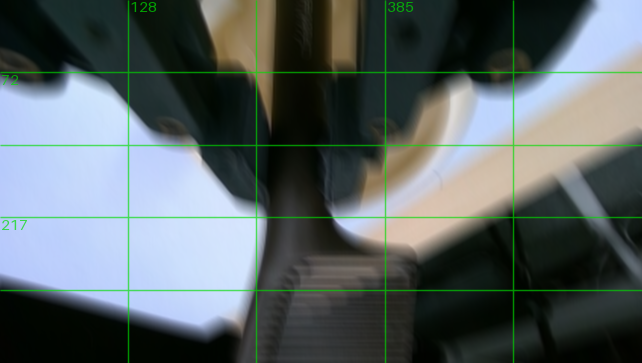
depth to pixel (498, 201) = 302 mm
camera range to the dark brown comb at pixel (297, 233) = 97 mm
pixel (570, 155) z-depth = 264 mm
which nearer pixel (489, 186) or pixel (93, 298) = pixel (489, 186)
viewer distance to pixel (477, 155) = 262 mm
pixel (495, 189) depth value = 290 mm
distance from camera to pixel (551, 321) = 1266 mm
